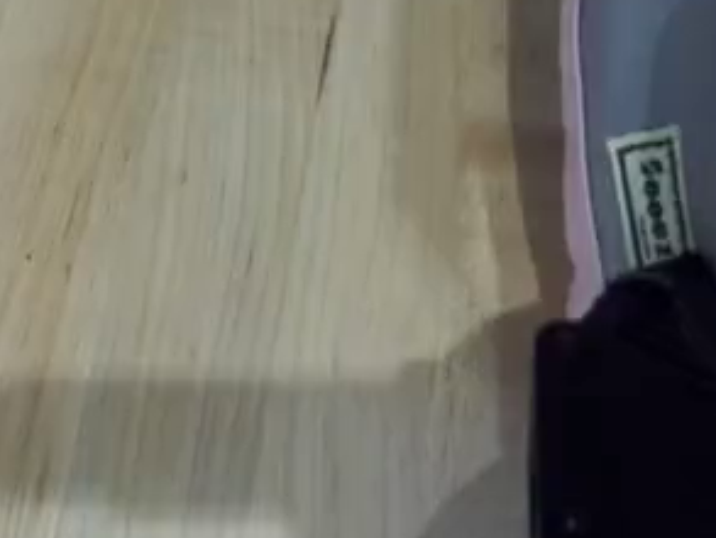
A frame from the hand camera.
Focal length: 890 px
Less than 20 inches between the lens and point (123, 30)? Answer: Yep.
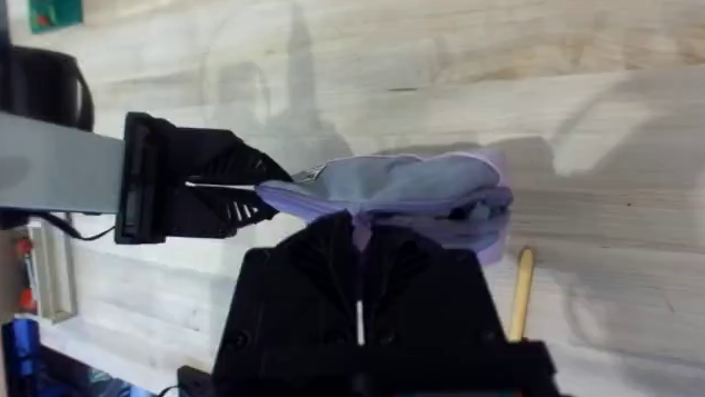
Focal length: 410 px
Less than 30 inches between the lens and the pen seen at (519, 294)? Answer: Yep.
